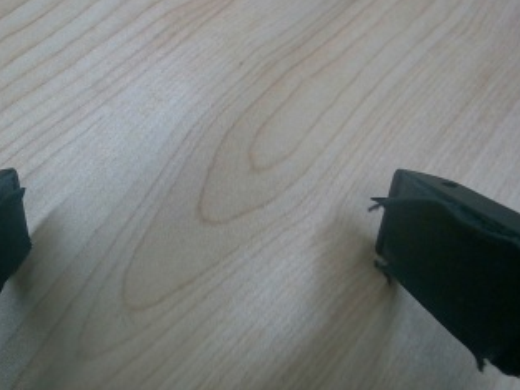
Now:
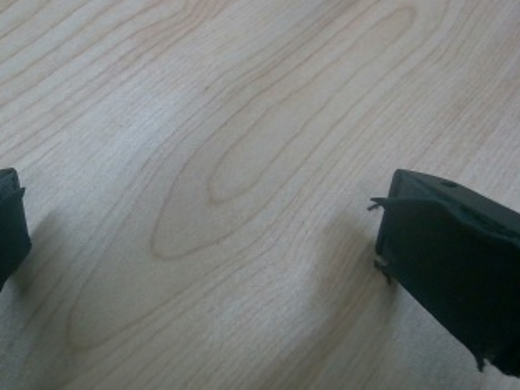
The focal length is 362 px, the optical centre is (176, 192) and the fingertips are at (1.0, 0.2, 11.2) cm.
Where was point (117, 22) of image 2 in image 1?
[150, 2]
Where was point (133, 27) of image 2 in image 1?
[166, 7]
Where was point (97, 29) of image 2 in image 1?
[130, 9]
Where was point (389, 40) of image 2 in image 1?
[414, 15]
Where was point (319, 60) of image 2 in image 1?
[348, 35]
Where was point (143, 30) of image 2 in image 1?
[176, 10]
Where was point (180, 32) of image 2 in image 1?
[212, 10]
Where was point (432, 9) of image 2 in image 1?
out of view
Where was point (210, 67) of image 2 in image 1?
[243, 43]
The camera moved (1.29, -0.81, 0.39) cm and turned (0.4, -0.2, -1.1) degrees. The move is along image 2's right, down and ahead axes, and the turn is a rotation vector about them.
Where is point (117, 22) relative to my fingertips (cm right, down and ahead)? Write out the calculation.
In image 1: (150, 2)
Lens distortion: small
Without the rotation = (150, 2) rotated by (-0.4, 0.2, 1.1) degrees = (155, 5)
Parallax in x = 155 - 117 = 38 px
Pixels from centre = 155 - 176 = -21 px
Depth = (focal length * move right - pixels from centre * move ahead) / parallax = (362 * 1.29 - (-21) * 0.39) / 38 = (466.98 - (-8.19)) / 38 = 475.17 / 38 = 12.5 cm
Right of the camera = (x - centre x) * depth / focal length = (117 - 176) * 12.5 / 362 = -2.0 cm
Down from the camera = (y - centre y) * depth / focal length = (22 - 192) * 12.5 / 362 = -5.9 cm
From the fingertips = (right, down, depth) - fingertips = (-2.0, -5.9, 12.5) - (1.0, 0.2, 11.2) = (-3.0, -6.1, 1.3) cm
Between the fingers? no
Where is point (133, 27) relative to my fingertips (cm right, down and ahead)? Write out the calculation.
In image 1: (166, 7)
Lens distortion: small
Without the rotation = (166, 7) rotated by (-0.4, 0.2, 1.1) degrees = (171, 10)
Parallax in x = 171 - 133 = 38 px
Pixels from centre = 171 - 176 = -5 px
Depth = (focal length * move right - pixels from centre * move ahead) / parallax = (362 * 1.29 - (-5) * 0.39) / 38 = (466.98 - (-1.95)) / 38 = 468.93 / 38 = 12.3 cm
Right of the camera = (x - centre x) * depth / focal length = (133 - 176) * 12.3 / 362 = -1.5 cm
Down from the camera = (y - centre y) * depth / focal length = (27 - 192) * 12.3 / 362 = -5.6 cm
From the fingertips = (right, down, depth) - fingertips = (-1.5, -5.6, 12.3) - (1.0, 0.2, 11.2) = (-2.5, -5.8, 1.1) cm
Between the fingers? no
